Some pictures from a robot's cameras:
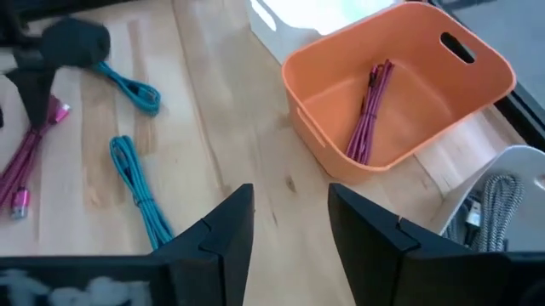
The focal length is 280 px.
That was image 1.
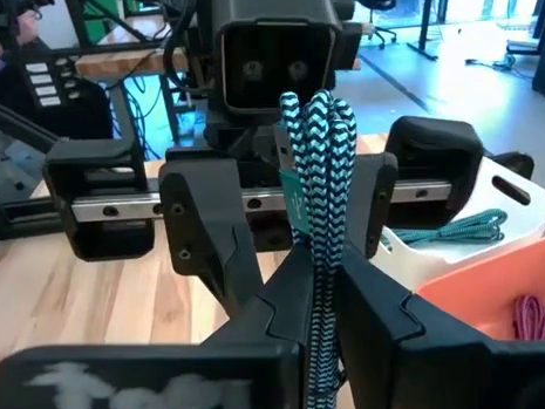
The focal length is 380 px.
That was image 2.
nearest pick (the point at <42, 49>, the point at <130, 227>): the point at <130, 227>
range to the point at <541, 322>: 33.5 cm
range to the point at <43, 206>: 56.5 cm
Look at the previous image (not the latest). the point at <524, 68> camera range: 146.5 cm
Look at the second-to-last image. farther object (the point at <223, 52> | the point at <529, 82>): the point at <529, 82>
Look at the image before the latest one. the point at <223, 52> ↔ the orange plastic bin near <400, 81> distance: 24.0 cm
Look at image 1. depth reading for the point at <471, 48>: 28.9 cm
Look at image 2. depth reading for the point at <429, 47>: 447.9 cm
